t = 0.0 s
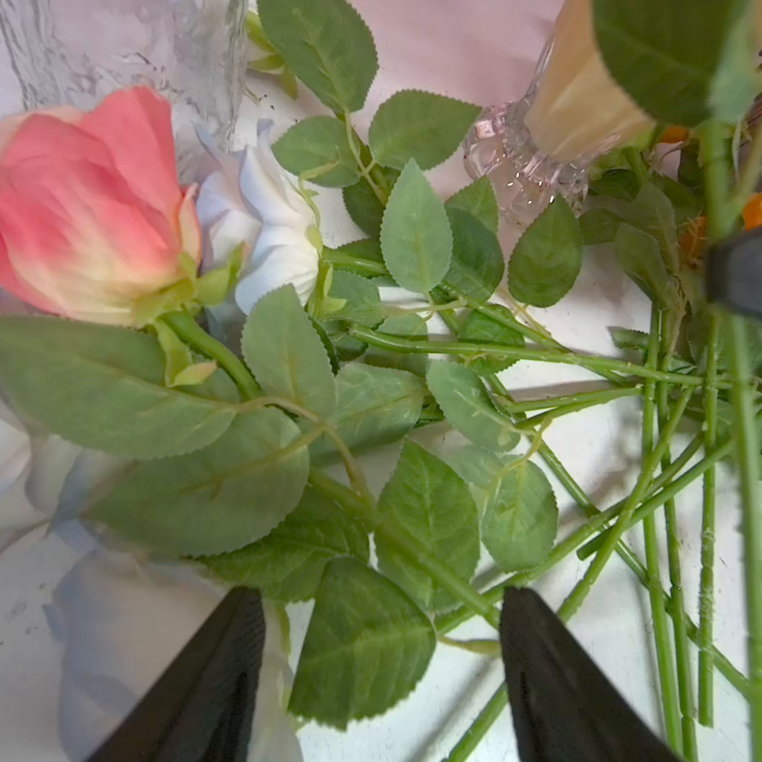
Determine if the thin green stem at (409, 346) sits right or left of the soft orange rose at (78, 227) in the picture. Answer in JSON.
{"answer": "right"}
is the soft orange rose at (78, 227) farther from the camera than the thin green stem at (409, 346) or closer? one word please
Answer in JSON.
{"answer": "closer"}
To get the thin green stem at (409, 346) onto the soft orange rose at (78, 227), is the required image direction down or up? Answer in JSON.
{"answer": "up"}
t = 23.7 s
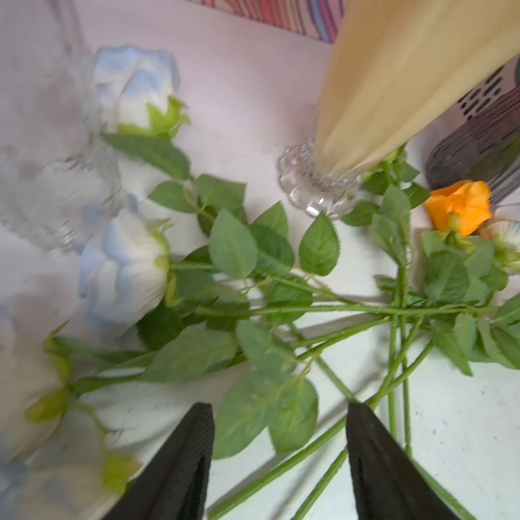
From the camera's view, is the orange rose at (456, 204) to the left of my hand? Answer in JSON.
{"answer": false}
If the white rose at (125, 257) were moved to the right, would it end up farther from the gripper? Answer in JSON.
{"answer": false}
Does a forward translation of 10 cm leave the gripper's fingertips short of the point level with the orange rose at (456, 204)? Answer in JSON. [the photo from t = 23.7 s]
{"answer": true}
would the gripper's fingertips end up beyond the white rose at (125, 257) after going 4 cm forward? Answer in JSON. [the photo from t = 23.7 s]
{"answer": false}
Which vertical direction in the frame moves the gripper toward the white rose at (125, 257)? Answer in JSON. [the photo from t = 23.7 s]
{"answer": "up"}
